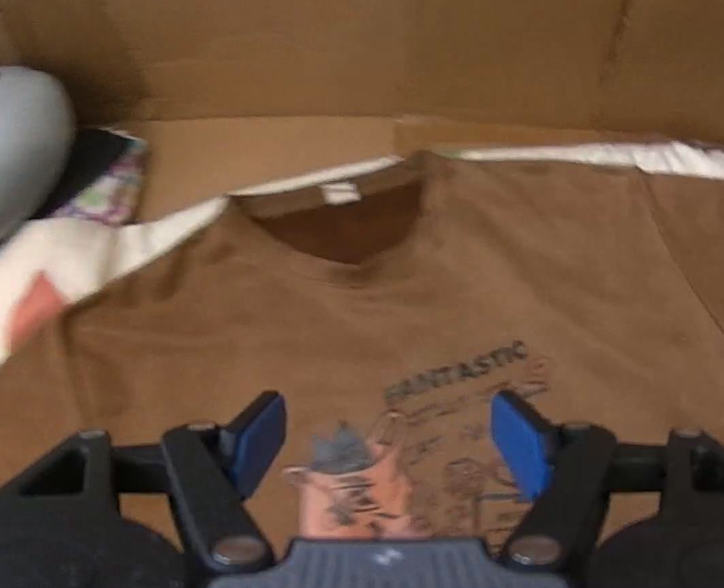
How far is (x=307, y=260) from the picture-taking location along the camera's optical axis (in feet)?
1.49

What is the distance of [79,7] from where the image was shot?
1.346 ft

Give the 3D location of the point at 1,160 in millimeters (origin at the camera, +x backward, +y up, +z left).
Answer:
(-395, 128, 366)

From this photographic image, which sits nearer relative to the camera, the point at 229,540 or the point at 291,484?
the point at 229,540

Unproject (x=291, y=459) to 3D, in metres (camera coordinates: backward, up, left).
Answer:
(-0.387, -0.134, 0.058)

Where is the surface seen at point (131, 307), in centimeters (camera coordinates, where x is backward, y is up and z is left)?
(-43.7, -1.4, 21.8)

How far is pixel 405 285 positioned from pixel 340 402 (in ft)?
0.39

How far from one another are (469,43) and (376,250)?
0.725 feet

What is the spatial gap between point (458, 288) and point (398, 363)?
87mm

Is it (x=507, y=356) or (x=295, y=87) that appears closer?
(x=507, y=356)

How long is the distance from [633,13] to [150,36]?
1.599ft

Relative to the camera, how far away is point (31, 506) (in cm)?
6.8

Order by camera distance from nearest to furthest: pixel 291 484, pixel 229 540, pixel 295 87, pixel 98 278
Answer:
pixel 229 540, pixel 291 484, pixel 98 278, pixel 295 87

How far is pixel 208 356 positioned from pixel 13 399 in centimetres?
20.3

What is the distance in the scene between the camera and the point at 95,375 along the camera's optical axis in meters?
0.41

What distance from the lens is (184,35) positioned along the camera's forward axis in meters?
0.46

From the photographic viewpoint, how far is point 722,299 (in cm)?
40.5

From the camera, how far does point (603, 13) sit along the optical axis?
36.1 cm

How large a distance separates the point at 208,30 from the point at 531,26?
323mm

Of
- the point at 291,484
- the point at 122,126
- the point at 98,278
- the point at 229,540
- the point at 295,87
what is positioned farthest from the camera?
the point at 122,126

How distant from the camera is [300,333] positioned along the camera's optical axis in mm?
430

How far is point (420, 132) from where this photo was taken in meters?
0.55
